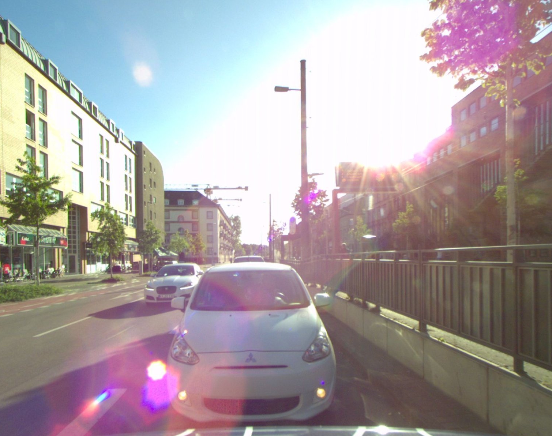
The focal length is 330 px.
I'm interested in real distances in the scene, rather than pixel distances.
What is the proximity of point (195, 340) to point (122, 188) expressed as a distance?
151 feet

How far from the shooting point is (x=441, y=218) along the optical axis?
48.2 meters

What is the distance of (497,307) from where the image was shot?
278 centimetres

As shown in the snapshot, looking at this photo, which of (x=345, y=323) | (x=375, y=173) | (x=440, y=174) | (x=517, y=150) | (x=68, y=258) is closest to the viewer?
(x=517, y=150)

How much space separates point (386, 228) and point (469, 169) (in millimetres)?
24271

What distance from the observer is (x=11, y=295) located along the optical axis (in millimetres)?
13997

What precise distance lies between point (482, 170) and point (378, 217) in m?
30.6

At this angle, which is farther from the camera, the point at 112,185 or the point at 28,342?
the point at 112,185

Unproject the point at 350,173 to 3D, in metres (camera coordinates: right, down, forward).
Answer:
(1.84, -1.07, 8.84)

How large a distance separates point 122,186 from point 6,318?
37.1 meters

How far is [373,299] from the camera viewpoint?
18.4 feet

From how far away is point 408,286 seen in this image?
4.29 metres

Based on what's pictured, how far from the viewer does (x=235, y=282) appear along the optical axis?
419 cm

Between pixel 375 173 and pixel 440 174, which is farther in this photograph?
pixel 440 174

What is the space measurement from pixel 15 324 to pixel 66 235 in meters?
24.6

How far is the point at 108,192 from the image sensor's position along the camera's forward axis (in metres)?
40.3

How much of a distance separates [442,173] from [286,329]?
52.6 m

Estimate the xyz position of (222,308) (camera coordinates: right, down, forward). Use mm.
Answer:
(-800, 1321, 4656)

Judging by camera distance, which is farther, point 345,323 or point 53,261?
point 53,261

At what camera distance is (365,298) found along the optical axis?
5750 mm

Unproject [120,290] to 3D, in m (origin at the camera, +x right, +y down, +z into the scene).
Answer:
(-9.26, 4.34, 18.65)

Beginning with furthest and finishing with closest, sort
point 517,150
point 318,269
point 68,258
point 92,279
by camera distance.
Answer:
point 68,258
point 92,279
point 318,269
point 517,150

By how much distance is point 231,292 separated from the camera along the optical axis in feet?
15.7
